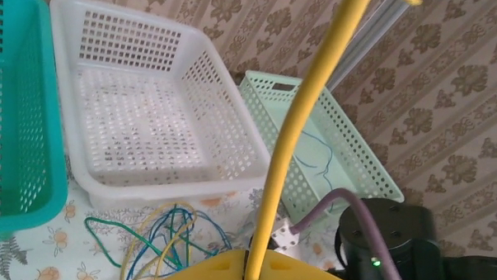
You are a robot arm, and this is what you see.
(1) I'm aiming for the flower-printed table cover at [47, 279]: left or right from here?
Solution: left
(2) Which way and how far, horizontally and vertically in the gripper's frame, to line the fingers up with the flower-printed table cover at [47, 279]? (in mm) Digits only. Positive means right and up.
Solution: (-207, -196)
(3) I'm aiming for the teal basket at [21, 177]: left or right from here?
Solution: left
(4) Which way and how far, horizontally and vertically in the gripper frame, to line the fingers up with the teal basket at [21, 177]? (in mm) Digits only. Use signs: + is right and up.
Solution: (-254, -116)
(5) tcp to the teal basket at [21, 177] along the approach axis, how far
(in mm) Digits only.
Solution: 239
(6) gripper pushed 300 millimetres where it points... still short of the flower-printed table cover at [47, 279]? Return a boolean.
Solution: False
